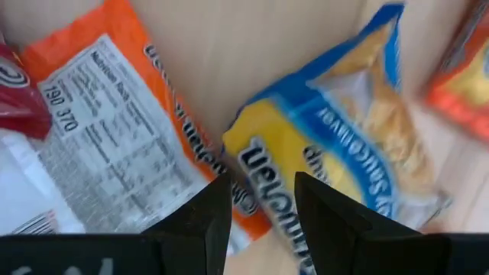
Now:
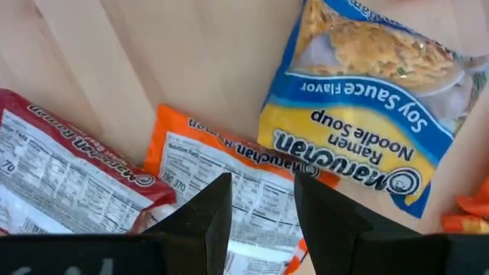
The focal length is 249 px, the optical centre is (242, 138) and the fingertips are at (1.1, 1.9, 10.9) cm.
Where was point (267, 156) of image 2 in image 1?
[213, 157]
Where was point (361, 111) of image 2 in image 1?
[348, 178]
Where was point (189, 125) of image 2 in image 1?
[145, 51]
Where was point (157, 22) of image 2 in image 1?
out of view
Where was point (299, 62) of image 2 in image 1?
[334, 84]
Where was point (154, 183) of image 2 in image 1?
[24, 89]
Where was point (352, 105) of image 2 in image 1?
[346, 166]
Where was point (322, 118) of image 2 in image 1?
[313, 159]
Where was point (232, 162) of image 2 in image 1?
[170, 138]
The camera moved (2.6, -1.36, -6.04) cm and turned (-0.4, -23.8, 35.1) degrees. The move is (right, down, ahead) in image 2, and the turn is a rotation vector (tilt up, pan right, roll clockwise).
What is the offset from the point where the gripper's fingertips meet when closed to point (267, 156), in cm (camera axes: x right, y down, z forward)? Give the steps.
Match in image 1: (213, 157)
Lens distortion: small
With the camera's turn undone = (213, 157) rotated by (0.4, 23.8, -35.1) degrees = (329, 138)
Shift in x = 329 − 267 = 62 px
Pixels from centre = 329 − 242 = 87 px
Depth = (focal length × move right − pixels from centre × move ahead) ÷ shift = (249 × 2.6 − 87 × (-6.04)) ÷ 62 = (647.4 − (-525.48)) ÷ 62 = 1172.88 ÷ 62 = 18.9 cm
Right of the camera = (x − centre x) × depth ÷ focal length = (267 − 242) × 18.9 ÷ 249 = 1.9 cm
Down from the camera = (y − centre y) × depth ÷ focal length = (156 − 138) × 18.9 ÷ 249 = 1.4 cm
From the fingertips = (right, down, depth) − fingertips = (1.9, 1.4, 18.9) − (1.1, 1.9, 10.9) = (0.8, -0.5, 8.0) cm
Would closing now pinch that exact spot? no
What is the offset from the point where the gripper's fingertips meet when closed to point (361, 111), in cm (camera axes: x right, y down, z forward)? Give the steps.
Match in image 1: (348, 178)
Lens distortion: small
With the camera's turn undone = (348, 178) rotated by (0.4, 23.8, -35.1) degrees = (506, 59)
Shift in x = 506 − 361 = 145 px
Pixels from centre = 506 − 242 = 264 px
Depth = (focal length × move right − pixels from centre × move ahead) ÷ shift = (249 × 2.6 − 264 × (-6.04)) ÷ 145 = (647.4 − (-1594.56)) ÷ 145 = 2241.96 ÷ 145 = 15.5 cm
Right of the camera = (x − centre x) × depth ÷ focal length = (361 − 242) × 15.5 ÷ 249 = 7.4 cm
Down from the camera = (y − centre y) × depth ÷ focal length = (111 − 138) × 15.5 ÷ 249 = -1.7 cm
From the fingertips = (right, down, depth) − fingertips = (7.4, -1.7, 15.5) − (1.1, 1.9, 10.9) = (6.3, -3.6, 4.6) cm
Would closing now pinch that exact spot? no
